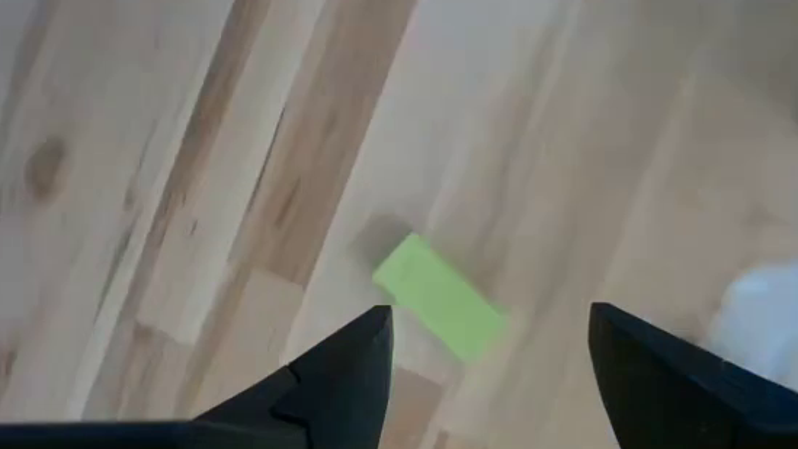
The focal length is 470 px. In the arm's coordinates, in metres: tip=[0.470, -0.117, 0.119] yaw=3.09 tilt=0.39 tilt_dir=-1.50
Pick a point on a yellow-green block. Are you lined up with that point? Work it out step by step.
Yellow-green block: at (441, 317)
Where the gripper would land: (485, 287)
Gap right in the picture ≈ -0.020 m
Gap up in the picture ≈ -0.014 m
Picture right, in the arm's axes = (cos(yaw), sin(yaw)) = (cos(3.09), sin(3.09)) = (-0.999, 0.052)
Picture up, in the arm's axes = (-sin(yaw), cos(yaw)) = (-0.052, -0.999)
Move = gap right × picture right + gap up × picture up = -0.020 × (-0.999, 0.052) + (-0.014) × (-0.052, -0.999) = (0.021, 0.013) m
Target = tip + move = (0.470, -0.117) + (0.021, 0.013) = (0.491, -0.104) m
Distance to move = √(0.021² + 0.013²) = 0.025 m
Lined up (within 0.02 m)? 0.025 ≥ 0.02, so no
